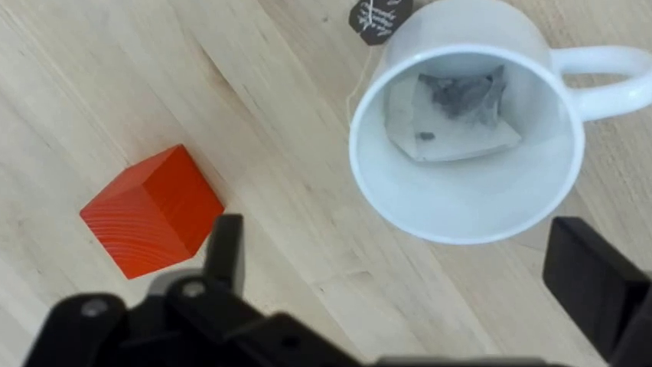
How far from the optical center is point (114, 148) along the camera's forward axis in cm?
34.3

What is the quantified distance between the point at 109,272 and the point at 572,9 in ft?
1.093

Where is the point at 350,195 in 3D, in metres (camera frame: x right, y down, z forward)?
(0.014, 0.007, 0.325)

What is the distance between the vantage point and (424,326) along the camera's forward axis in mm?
361

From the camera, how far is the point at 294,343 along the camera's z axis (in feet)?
0.300

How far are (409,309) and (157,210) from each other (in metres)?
0.168

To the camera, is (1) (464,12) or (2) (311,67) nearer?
(1) (464,12)

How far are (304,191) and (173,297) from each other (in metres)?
0.221

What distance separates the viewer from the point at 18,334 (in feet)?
1.500

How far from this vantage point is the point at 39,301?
0.432 metres

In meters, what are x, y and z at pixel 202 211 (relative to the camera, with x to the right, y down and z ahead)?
(-0.073, 0.017, 0.325)

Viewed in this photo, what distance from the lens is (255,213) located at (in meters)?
0.346

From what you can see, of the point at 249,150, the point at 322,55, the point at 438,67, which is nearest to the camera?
the point at 438,67

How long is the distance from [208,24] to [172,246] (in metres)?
0.121

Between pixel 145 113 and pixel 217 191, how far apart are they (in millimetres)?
63

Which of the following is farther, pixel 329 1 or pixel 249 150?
pixel 249 150

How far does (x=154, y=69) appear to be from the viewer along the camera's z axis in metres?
0.311

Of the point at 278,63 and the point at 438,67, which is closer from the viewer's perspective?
the point at 438,67

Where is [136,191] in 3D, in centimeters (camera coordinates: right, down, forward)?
(-10.0, 0.4, 29.1)

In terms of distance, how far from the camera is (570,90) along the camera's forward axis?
0.659 ft

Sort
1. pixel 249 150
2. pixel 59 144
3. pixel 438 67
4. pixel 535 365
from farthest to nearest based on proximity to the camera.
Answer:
pixel 59 144, pixel 249 150, pixel 438 67, pixel 535 365

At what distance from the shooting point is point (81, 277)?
1.338 ft

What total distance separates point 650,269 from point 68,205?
1.165 ft
